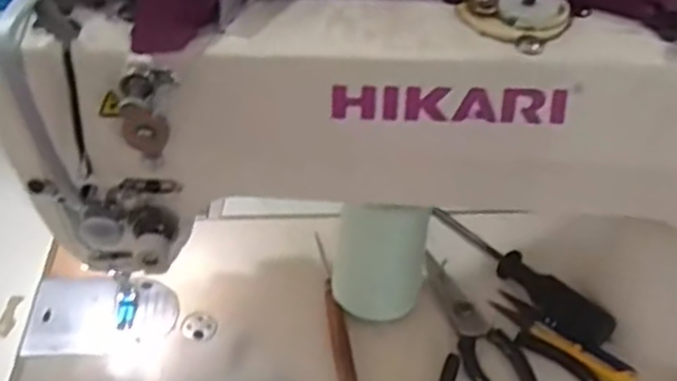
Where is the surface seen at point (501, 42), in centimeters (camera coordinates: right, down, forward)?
(7.6, -7.0, 34.1)

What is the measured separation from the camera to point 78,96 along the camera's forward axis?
1.104ft

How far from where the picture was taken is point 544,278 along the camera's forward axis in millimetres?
503

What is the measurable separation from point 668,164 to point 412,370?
0.195 m

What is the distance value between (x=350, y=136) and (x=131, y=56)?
108mm

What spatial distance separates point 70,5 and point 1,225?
474mm

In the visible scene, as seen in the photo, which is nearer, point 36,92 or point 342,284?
point 36,92

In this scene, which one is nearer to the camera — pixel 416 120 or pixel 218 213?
pixel 416 120

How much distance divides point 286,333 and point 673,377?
24.0 cm

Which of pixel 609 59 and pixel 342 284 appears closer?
pixel 609 59

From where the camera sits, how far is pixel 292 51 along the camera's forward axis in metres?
0.329

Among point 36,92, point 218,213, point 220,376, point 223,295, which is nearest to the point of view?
point 36,92

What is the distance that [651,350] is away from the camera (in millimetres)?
454

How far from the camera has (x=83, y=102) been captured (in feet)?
1.109

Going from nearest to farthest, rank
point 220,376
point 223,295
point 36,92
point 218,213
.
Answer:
point 36,92, point 220,376, point 223,295, point 218,213

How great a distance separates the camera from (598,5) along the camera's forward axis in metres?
0.357

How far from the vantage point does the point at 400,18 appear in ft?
1.142

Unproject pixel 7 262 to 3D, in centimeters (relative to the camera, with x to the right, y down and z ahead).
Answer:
(-35.7, 7.8, 77.1)

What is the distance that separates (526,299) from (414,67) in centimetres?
23.8

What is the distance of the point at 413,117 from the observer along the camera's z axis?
0.343 metres

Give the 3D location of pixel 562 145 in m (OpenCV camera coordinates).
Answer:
(0.110, -0.022, 0.360)

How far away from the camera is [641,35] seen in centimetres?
34.9

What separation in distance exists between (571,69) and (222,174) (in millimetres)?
176
